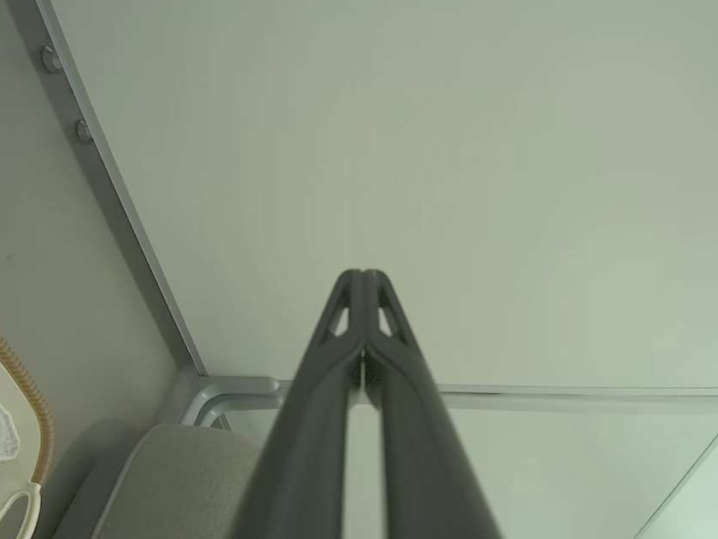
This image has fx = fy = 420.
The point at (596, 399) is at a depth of 823mm.
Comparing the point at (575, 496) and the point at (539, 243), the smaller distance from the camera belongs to the point at (539, 243).
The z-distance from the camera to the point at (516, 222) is 617mm.
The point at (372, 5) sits 468mm from the camera.
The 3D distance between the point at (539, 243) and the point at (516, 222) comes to 53mm.
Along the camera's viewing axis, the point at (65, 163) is 616mm out.
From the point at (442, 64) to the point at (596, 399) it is 700mm.
